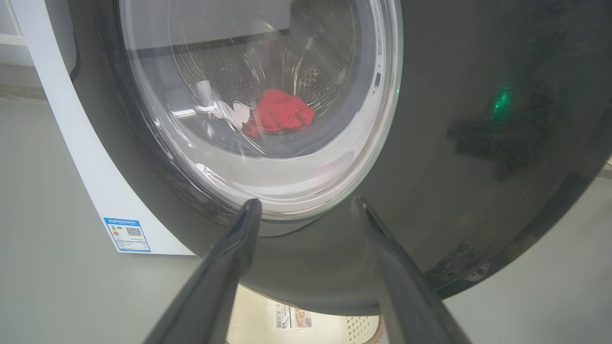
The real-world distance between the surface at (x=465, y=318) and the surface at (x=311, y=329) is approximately 38.9 cm.
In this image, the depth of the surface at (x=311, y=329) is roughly 46.7 cm.
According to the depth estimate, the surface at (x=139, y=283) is 48.6 cm from the camera.
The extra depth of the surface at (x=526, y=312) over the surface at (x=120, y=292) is 12.4 cm.
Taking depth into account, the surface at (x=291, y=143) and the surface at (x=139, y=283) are 44.3 cm apart.
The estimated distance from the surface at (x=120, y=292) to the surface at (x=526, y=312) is 99.2 cm.
